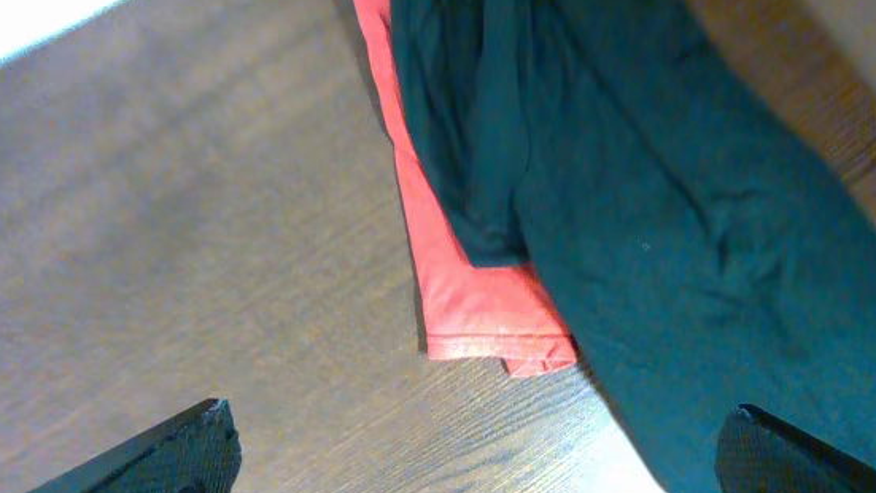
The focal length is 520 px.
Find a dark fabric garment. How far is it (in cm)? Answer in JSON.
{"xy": [620, 172], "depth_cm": 32.8}
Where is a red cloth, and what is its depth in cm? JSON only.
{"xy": [490, 314], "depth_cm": 33.4}
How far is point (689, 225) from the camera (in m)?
0.325
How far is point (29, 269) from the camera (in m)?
0.340
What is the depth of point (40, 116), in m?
0.358
